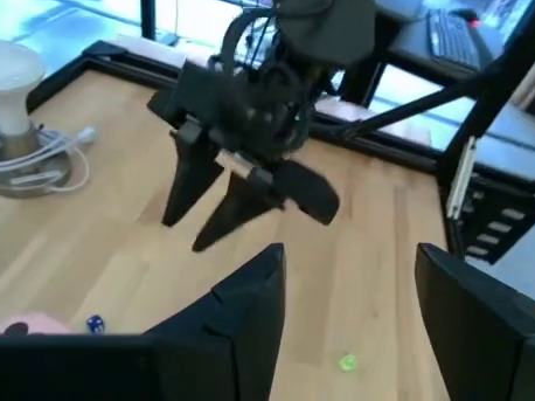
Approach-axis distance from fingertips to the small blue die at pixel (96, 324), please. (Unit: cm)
23.6 cm
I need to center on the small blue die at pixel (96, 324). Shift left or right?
Left
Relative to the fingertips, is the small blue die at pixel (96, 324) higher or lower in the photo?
Lower
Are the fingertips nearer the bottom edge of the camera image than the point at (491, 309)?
No
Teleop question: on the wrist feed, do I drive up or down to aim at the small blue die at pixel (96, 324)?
Down
